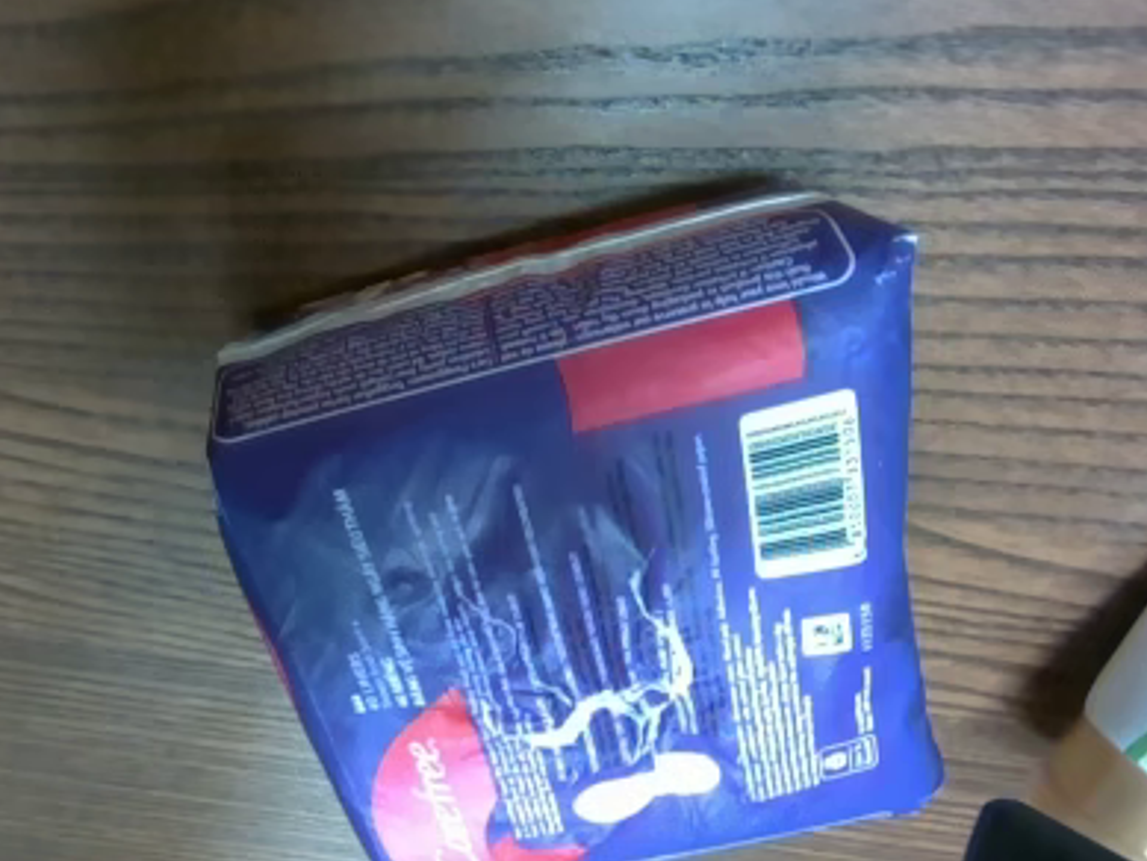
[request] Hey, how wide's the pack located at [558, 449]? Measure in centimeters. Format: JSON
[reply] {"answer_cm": 11.4}
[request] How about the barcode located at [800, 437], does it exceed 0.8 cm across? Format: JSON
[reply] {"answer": true}
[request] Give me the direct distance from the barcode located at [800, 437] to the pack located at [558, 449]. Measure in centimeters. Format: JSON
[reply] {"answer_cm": 3.9}
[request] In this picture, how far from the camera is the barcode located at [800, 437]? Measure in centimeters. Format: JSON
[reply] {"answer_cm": 15.4}
